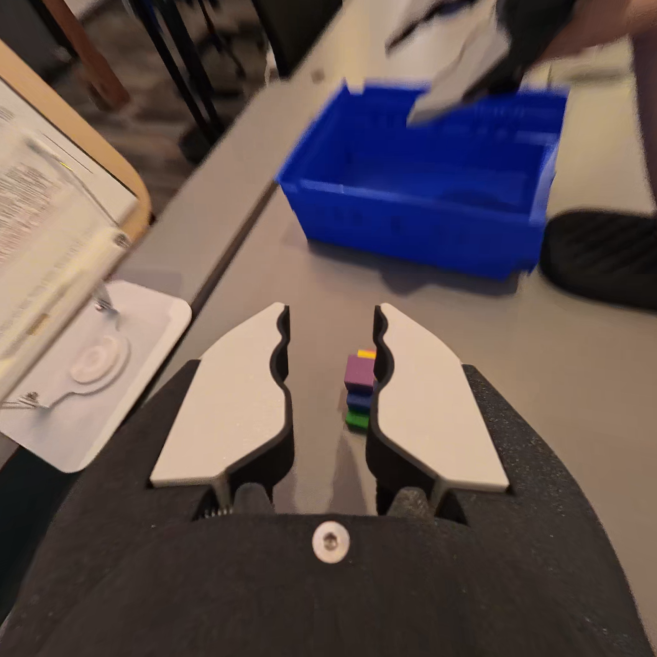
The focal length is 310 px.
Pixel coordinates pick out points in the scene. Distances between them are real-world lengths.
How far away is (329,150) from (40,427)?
50.4 cm

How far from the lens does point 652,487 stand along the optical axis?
0.250 meters

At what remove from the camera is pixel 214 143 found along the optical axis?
5.947ft

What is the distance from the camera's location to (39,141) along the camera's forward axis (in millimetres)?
250

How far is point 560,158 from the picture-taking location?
0.440 meters

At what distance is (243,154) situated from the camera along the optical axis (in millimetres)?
571

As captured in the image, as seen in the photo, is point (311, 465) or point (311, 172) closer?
point (311, 465)

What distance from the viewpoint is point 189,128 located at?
1911mm

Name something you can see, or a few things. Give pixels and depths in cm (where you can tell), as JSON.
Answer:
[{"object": "blue bin", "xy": [424, 204], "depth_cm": 29.9}, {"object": "grey tabletop", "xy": [464, 356]}, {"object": "yellow cube", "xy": [367, 353]}]

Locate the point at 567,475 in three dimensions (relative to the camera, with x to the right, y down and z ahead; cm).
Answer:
(5.0, 3.0, 6.3)

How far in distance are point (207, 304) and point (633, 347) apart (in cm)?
48.4

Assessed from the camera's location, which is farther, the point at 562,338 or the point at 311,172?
the point at 311,172

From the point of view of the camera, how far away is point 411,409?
7.8cm

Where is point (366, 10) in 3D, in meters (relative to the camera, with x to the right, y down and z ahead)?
(0.106, -0.885, 0.847)

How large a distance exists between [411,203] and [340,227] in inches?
4.17

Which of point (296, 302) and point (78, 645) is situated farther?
point (296, 302)

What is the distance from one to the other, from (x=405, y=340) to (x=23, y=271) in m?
0.309

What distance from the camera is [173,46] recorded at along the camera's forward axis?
108.03 inches
